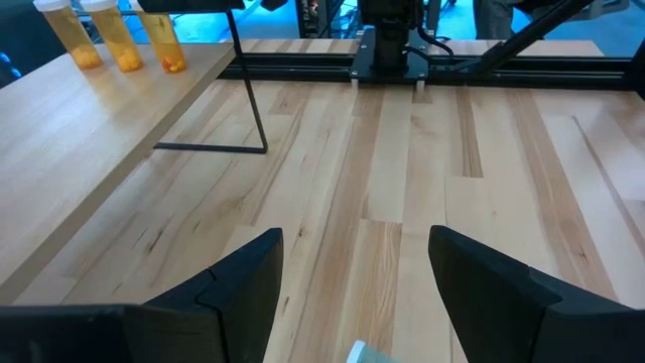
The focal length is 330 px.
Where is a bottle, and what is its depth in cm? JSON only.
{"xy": [122, 40], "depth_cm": 30.7}
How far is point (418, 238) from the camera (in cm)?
33.1
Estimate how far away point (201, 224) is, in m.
0.370
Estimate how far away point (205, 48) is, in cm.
34.5
